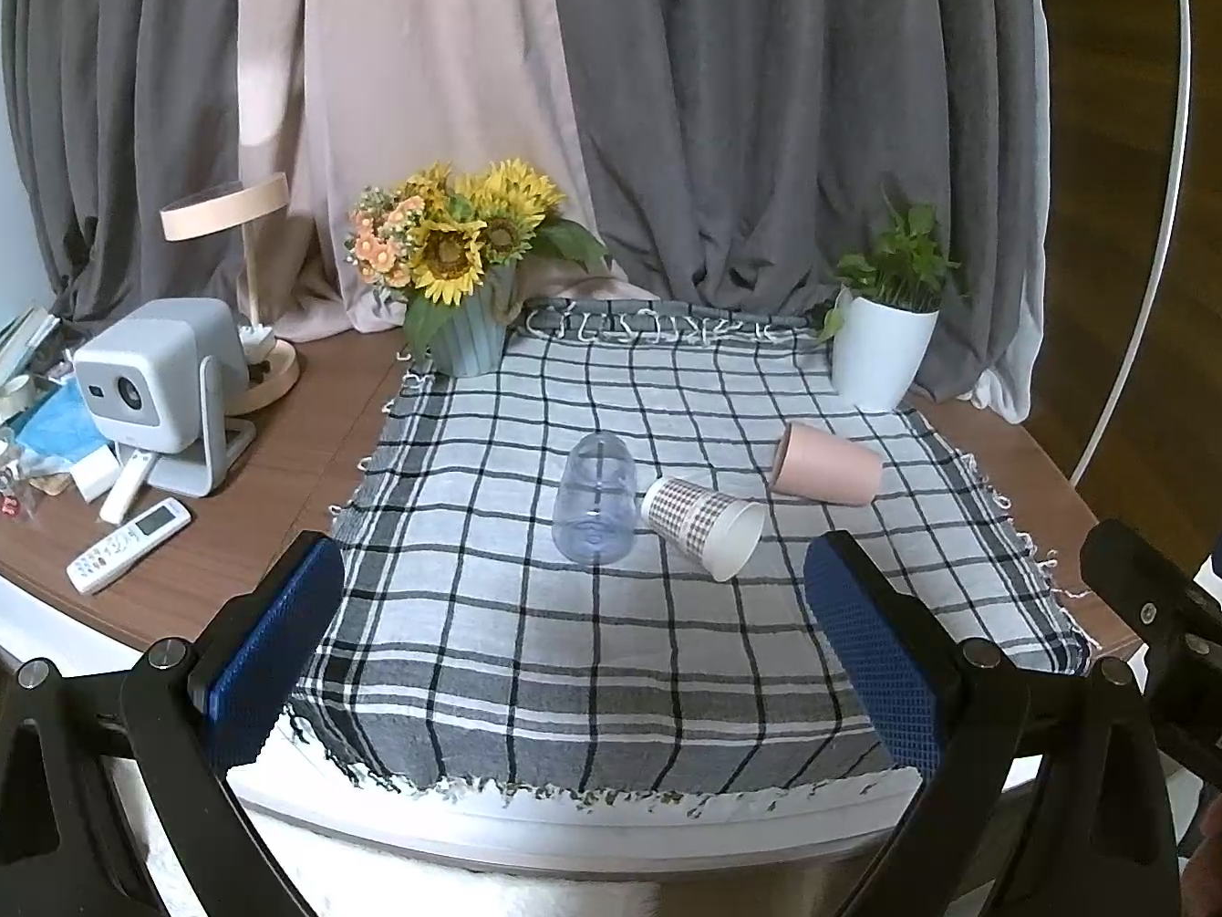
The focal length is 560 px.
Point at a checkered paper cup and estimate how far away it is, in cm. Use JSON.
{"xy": [702, 526], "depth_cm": 43.6}
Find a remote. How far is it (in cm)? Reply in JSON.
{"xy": [129, 547], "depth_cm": 41.0}
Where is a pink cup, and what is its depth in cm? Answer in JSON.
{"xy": [825, 464], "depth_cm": 50.0}
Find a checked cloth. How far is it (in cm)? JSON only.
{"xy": [581, 670], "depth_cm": 37.4}
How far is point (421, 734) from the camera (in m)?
0.339
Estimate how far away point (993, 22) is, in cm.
44.5
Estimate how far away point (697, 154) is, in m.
0.700
